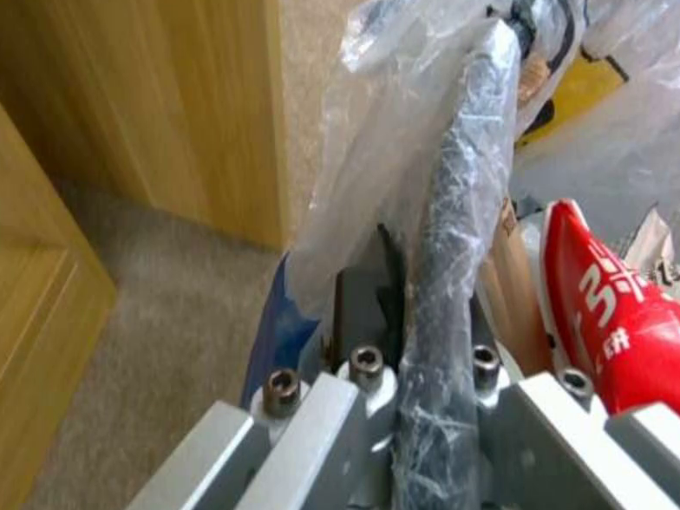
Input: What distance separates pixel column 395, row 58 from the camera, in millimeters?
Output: roughly 127 millimeters
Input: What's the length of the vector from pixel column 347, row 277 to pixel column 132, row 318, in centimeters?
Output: roughly 39.0 centimeters
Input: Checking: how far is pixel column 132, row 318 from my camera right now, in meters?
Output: roughly 0.441 meters
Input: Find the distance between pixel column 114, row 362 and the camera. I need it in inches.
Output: roughly 16.6 inches
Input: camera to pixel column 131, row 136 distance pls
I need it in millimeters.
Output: roughly 416 millimeters
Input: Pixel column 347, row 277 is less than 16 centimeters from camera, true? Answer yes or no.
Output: yes
